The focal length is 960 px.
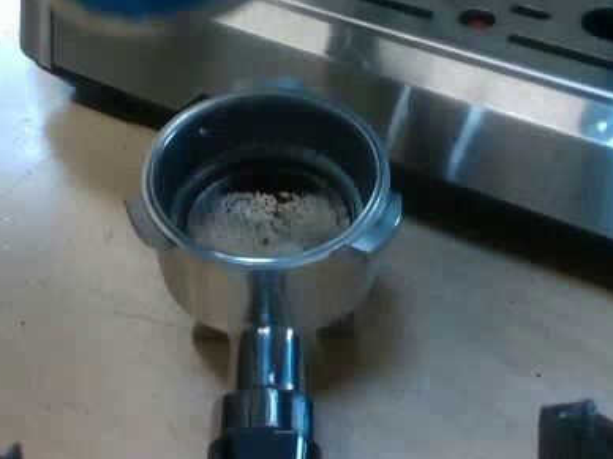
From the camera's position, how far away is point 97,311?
285mm

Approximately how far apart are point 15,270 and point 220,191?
0.278ft

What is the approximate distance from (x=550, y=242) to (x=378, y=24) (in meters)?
0.09

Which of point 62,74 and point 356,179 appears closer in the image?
point 356,179

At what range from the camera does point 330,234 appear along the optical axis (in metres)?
0.24

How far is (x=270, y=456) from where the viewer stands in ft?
0.68

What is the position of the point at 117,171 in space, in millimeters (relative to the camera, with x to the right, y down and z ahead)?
(-66, -20, 334)

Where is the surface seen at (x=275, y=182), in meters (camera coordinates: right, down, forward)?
(-0.008, -0.013, 0.256)

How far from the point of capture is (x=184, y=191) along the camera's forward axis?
0.810 ft

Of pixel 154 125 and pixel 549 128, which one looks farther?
pixel 154 125

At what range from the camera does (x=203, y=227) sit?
246 mm

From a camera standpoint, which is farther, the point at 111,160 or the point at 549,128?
the point at 111,160

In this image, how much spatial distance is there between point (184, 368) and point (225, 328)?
0.134 ft

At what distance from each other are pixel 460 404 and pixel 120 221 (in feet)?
0.41

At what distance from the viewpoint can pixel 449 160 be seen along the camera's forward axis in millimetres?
284

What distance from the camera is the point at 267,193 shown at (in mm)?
254

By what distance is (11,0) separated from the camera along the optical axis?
42.1 cm
